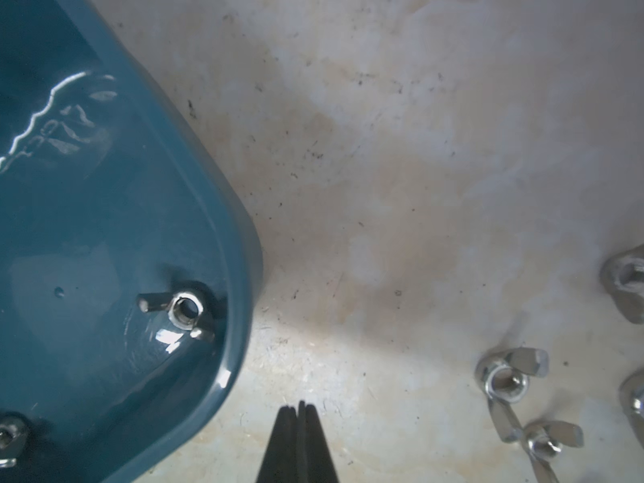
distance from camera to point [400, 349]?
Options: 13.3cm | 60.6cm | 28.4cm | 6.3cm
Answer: 13.3cm
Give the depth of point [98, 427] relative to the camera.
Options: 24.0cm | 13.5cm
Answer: 13.5cm
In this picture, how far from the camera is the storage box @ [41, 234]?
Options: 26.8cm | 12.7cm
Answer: 12.7cm
